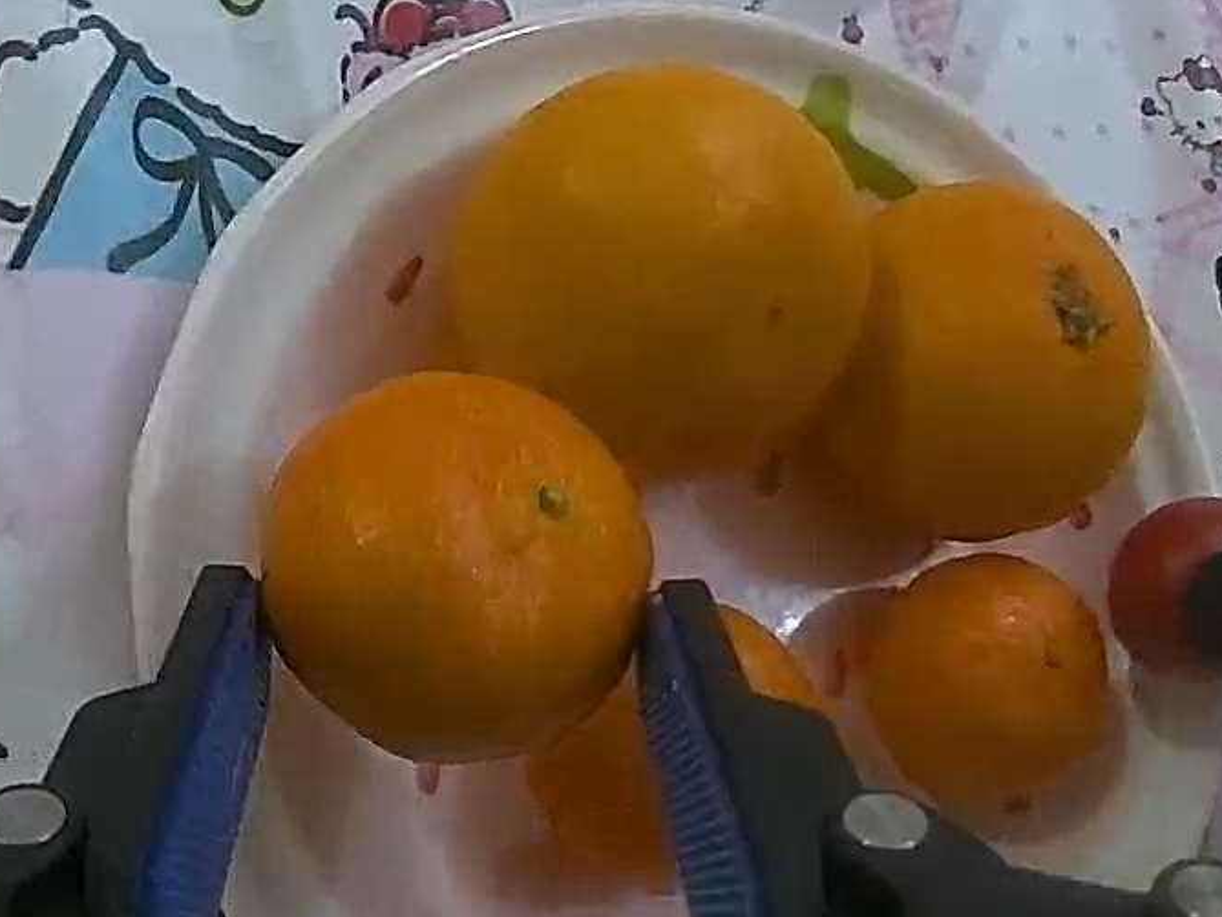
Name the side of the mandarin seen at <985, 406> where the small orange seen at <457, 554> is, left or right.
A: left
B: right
A
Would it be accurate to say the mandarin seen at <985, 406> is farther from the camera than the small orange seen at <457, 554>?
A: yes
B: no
A
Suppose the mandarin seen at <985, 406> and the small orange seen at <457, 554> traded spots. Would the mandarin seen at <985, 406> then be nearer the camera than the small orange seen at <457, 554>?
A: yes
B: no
A
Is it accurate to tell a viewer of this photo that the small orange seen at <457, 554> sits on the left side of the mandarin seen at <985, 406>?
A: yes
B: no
A
